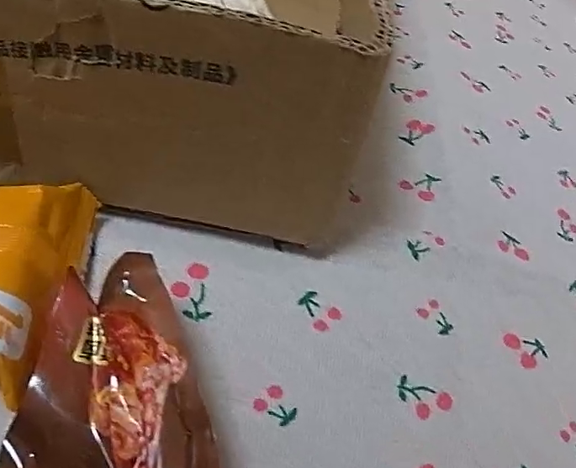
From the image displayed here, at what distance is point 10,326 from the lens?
0.138 meters

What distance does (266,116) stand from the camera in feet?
0.529

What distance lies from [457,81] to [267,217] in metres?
0.156

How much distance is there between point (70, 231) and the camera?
170 millimetres

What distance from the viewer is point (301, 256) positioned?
19.9 centimetres

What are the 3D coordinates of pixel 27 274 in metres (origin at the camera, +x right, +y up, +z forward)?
(-0.065, -0.009, 0.146)

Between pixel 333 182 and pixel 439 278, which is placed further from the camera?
pixel 439 278

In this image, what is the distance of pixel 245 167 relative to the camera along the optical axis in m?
0.175

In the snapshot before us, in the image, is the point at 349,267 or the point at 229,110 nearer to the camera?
the point at 229,110

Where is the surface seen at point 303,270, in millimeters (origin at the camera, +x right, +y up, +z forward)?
(5, -11, 195)

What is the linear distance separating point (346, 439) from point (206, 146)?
0.288 feet

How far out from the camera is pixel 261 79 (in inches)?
6.02

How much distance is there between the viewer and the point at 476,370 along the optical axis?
0.185 m

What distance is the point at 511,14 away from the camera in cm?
37.3

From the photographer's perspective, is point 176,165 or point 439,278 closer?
point 176,165

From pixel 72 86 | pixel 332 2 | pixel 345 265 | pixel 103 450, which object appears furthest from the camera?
pixel 332 2

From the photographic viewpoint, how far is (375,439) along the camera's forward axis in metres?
0.163

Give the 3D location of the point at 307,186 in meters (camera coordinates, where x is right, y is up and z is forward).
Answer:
(0.006, 0.013, 0.179)

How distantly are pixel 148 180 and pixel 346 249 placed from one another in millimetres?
67

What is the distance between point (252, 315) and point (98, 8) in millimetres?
95

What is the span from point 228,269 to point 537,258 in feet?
0.390

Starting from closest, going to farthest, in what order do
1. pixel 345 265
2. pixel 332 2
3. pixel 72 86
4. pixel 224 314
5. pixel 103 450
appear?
pixel 103 450 → pixel 72 86 → pixel 224 314 → pixel 345 265 → pixel 332 2

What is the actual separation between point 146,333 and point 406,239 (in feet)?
0.347
